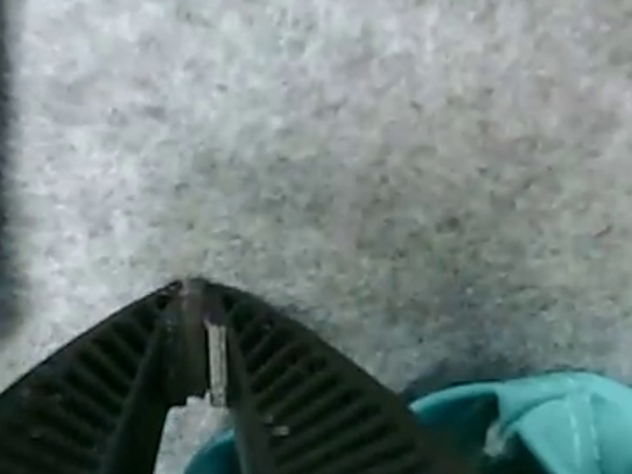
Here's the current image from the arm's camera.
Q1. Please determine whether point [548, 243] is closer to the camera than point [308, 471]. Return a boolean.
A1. false

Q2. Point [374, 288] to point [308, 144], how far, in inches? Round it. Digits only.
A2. 1

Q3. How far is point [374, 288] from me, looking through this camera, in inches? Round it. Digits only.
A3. 5

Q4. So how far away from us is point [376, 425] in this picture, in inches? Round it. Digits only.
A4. 4

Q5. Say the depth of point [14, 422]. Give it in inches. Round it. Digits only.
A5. 4

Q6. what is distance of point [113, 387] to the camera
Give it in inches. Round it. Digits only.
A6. 4

